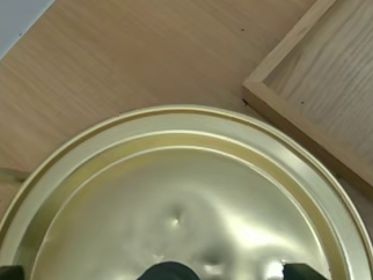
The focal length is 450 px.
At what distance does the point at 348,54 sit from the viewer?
0.868 feet

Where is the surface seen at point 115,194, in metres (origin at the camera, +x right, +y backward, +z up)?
(-0.032, -0.201, -0.025)

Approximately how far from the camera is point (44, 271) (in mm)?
196

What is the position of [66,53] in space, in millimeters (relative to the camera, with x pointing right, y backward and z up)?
(-80, -306, 57)

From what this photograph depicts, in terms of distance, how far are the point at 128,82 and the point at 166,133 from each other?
3.94 inches

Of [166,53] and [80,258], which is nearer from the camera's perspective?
[80,258]

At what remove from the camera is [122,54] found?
11.77 inches

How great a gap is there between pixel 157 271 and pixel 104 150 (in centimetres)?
6.4

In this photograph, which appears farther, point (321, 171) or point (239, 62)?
point (239, 62)

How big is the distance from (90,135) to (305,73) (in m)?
0.13

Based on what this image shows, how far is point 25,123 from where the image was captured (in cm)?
29.8

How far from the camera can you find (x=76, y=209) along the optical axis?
202 mm

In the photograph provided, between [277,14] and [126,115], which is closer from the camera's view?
[126,115]

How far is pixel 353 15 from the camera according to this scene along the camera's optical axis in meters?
0.27

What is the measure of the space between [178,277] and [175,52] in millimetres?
166

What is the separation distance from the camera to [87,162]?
204 millimetres

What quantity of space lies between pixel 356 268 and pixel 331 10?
0.16 m

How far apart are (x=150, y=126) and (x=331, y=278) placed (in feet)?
0.33

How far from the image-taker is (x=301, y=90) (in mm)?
264

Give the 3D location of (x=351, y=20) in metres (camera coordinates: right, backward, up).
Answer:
(0.099, -0.270, 0.071)

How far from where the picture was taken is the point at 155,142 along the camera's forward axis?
20.4 cm
